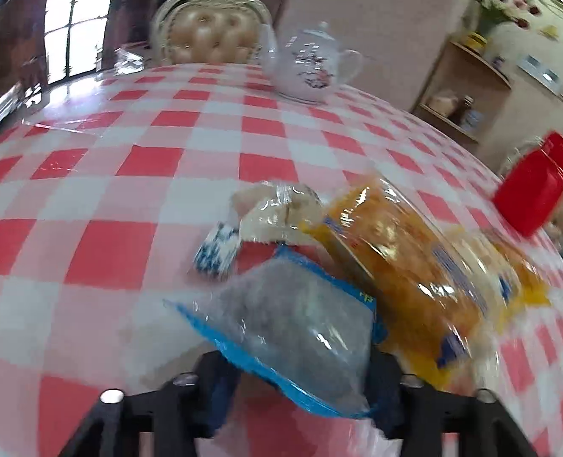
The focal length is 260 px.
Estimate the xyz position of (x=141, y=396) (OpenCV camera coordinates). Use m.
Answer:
(-0.048, 0.054, 0.065)

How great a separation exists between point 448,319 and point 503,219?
447mm

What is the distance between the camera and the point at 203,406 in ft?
0.214

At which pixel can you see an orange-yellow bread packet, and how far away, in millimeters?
(421,267), 108 millimeters

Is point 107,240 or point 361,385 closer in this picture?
point 361,385

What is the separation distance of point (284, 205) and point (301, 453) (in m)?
0.140

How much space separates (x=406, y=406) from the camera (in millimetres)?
60

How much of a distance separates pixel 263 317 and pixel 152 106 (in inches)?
13.57

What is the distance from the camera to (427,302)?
0.100 m

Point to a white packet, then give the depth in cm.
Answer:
[277, 216], 16.1 cm

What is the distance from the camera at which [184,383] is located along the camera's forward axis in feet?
0.231

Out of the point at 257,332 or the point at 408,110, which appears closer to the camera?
the point at 257,332

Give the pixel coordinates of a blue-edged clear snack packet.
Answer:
(302,322)

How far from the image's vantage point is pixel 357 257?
0.380 feet

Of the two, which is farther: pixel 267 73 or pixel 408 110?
pixel 408 110

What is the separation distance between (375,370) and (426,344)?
0.040 metres

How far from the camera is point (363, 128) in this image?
1.404ft

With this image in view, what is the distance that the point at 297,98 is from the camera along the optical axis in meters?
0.437

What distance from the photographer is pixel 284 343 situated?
9.0 centimetres

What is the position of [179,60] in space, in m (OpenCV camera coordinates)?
(-0.397, -0.663, 0.809)
